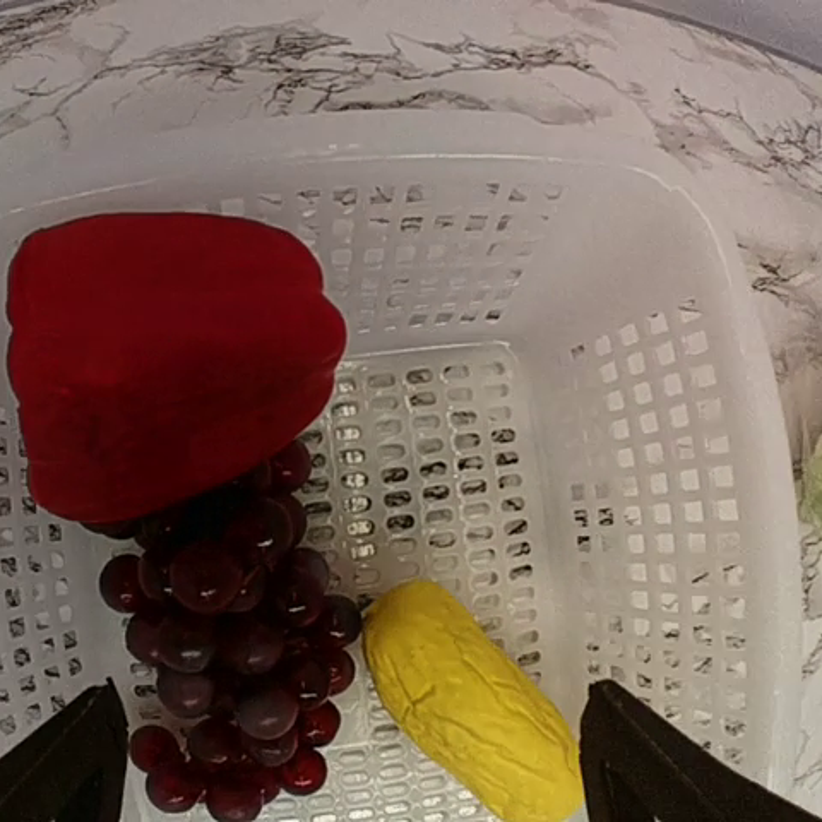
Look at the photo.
The vertical direction in the picture that takes the fruit at x=456, y=692 to the white basket at x=550, y=435 is up.
From the white basket at x=550, y=435, the jaws are off to the left as seen in the photo.
Relative to the gripper, the fruit at x=456, y=692 is on the right.
